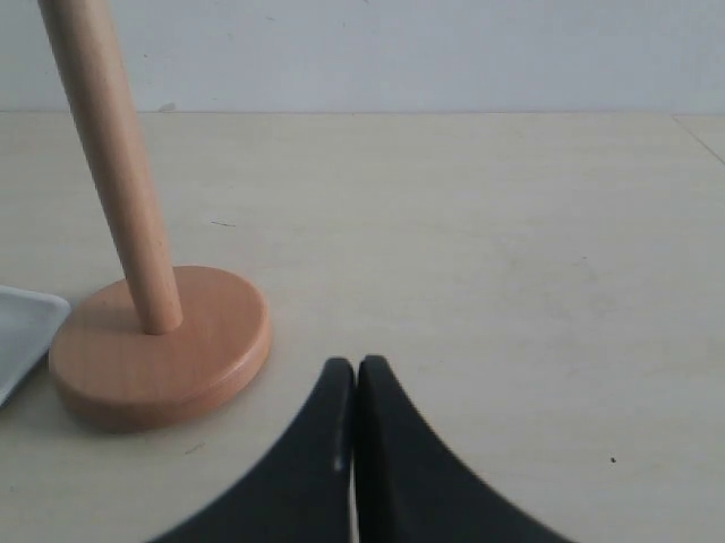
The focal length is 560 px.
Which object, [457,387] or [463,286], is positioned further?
[463,286]

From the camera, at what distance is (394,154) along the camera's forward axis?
1.892 feet

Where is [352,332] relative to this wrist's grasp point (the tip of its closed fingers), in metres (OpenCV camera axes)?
(-0.005, 0.024, 0.248)

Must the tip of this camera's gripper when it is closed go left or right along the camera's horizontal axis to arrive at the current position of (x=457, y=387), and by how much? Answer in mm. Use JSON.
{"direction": "right", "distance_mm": 57}

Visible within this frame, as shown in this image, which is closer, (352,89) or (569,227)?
(569,227)

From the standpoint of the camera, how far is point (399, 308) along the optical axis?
1.267 ft

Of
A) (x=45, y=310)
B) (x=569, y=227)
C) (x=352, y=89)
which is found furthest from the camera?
(x=352, y=89)

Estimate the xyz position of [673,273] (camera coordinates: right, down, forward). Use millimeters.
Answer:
(230, 19, 415)

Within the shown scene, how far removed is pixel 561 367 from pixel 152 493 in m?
0.24

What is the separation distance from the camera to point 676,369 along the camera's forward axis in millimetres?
340

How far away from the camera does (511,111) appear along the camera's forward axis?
65.4 cm

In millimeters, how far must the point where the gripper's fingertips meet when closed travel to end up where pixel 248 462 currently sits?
198

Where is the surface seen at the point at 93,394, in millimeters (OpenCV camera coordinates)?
(-145, 80, 306)

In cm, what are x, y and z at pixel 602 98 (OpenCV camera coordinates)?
(27.5, -16.9, 64.1)

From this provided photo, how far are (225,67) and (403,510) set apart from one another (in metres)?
0.63

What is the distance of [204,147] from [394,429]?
21.72 inches

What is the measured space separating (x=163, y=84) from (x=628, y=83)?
20.66 inches

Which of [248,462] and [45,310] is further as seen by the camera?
[45,310]

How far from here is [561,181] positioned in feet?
1.73

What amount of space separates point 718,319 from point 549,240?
0.414ft

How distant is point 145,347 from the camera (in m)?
0.33

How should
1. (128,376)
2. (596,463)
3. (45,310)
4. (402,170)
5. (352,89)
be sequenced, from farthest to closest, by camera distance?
(352,89) → (402,170) → (45,310) → (128,376) → (596,463)

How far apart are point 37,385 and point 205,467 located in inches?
4.92

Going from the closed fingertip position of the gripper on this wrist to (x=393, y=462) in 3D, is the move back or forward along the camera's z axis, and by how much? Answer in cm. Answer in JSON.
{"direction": "back", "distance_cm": 4.3}

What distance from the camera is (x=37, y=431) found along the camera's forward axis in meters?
0.31

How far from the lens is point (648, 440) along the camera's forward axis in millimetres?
300

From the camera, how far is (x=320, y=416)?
0.295 ft
